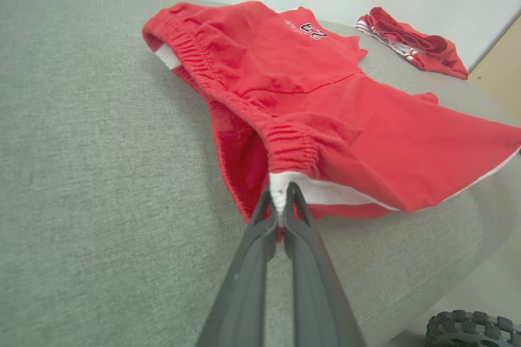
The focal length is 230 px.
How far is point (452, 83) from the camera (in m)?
0.434
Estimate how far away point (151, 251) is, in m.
0.121
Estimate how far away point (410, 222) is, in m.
0.200
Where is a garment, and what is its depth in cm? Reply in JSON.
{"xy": [380, 152], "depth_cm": 22.6}
